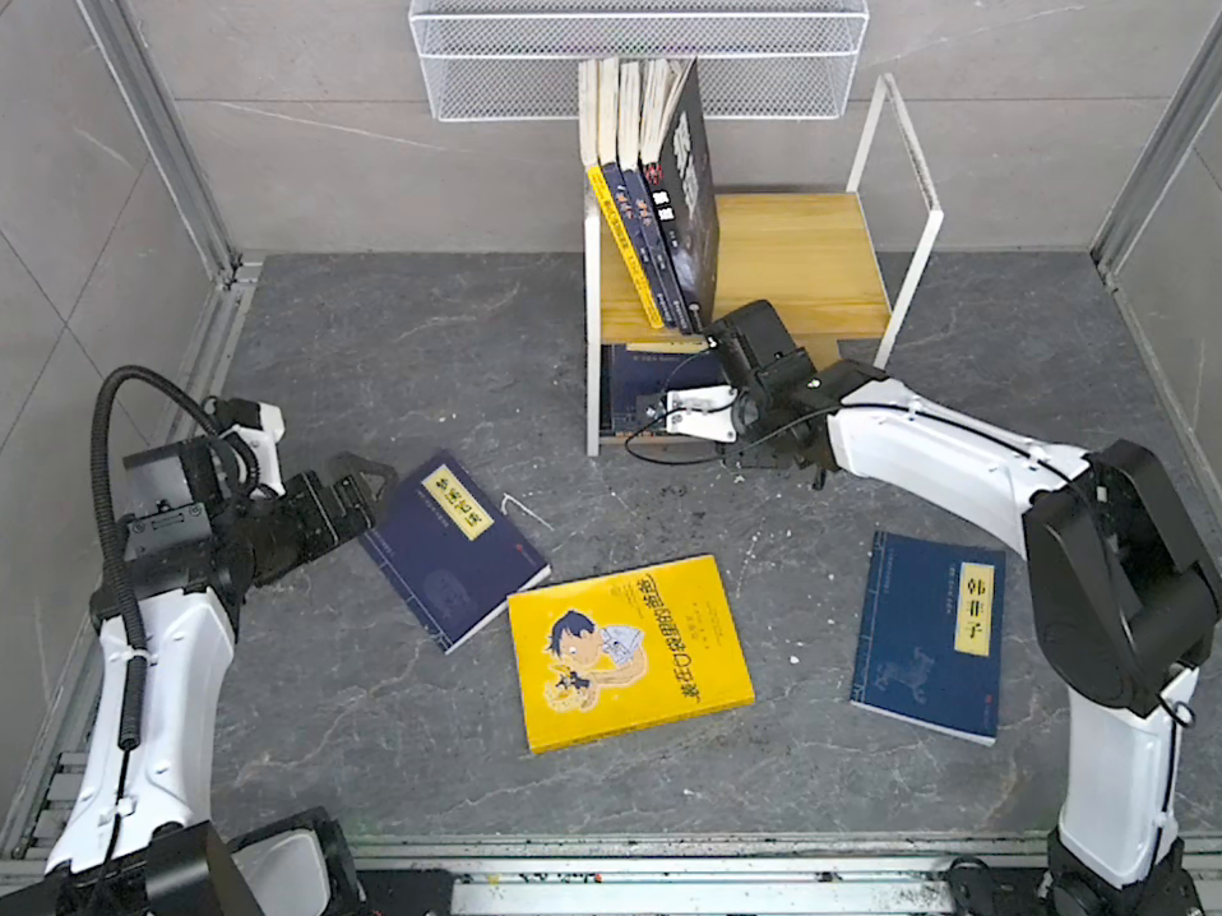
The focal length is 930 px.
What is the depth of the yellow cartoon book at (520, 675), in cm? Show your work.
True size ≈ 14.9 cm
Endpoints: (508, 595), (532, 755)
Size in pixels = √((532 - 508)² + (755 - 595)²) = 162 px
Distance = focal length × true size / size in pixels = 930 × 14.9 / 162 = 85.5 cm
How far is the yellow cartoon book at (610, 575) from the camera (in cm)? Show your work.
True size ≈ 20.8 cm
Endpoints: (508, 595), (713, 555)
Size in pixels = √((713 - 508)² + (595 - 555)²) = 209 px
Distance = focal length × true size / size in pixels = 930 × 20.8 / 209 = 92.6 cm
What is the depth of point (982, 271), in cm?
123.5
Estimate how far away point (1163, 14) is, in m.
1.01
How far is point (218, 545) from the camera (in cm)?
62.5
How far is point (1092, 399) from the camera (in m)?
1.10
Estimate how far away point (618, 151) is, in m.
0.74
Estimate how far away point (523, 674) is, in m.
0.86
